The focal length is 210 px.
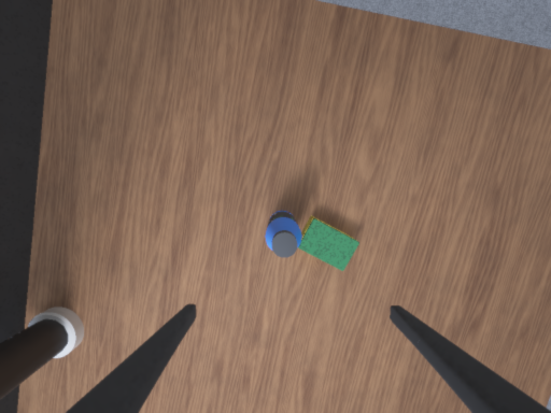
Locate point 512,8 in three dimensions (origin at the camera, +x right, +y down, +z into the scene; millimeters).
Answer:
(988, -827, 890)

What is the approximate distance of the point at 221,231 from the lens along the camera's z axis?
0.385m

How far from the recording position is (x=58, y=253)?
15.44 inches

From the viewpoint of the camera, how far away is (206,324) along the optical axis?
0.403m

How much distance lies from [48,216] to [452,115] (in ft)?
2.389

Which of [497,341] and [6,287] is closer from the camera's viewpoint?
[6,287]

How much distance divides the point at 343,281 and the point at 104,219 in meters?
0.447

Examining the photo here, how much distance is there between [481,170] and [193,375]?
2.125ft

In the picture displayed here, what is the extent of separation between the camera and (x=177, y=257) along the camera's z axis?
1.281 ft

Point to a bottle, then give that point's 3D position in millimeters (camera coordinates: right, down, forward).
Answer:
(283,238), at (9, 37, 246)

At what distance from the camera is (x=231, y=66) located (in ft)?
1.170

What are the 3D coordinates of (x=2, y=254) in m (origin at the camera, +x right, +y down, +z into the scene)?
(-0.447, 0.078, 0.350)

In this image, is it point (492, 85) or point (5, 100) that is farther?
point (492, 85)

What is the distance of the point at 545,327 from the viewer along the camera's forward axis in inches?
15.61

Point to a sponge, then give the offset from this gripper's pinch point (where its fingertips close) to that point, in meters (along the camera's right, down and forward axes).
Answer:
(327,243), offset (0.076, 0.008, 0.242)

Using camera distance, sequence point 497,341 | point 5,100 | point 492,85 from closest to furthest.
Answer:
point 5,100 < point 492,85 < point 497,341

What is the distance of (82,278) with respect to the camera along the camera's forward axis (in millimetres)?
396

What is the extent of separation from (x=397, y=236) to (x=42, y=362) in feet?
2.058

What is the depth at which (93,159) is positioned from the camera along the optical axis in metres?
0.375
